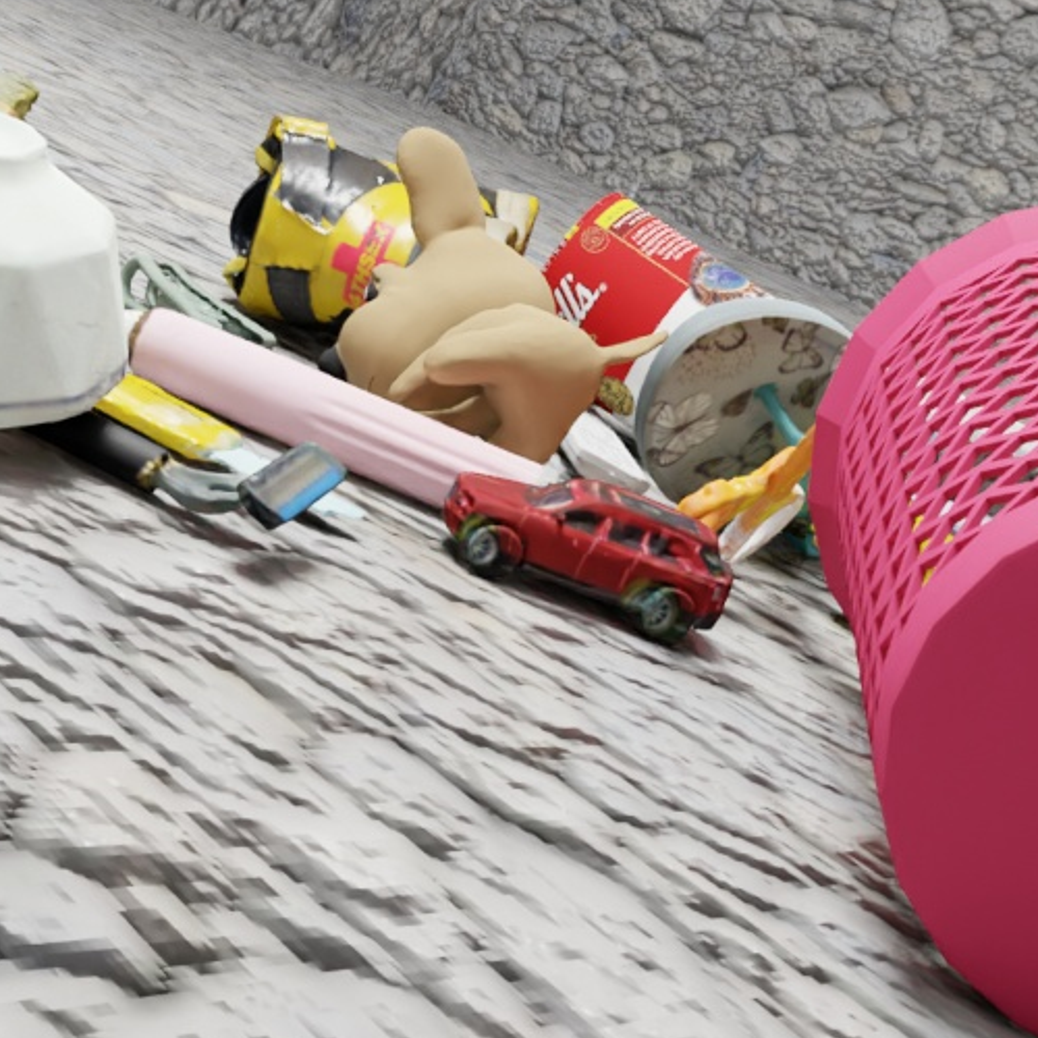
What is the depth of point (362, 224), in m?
0.814
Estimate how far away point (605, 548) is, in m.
0.561
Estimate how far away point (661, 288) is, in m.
0.810
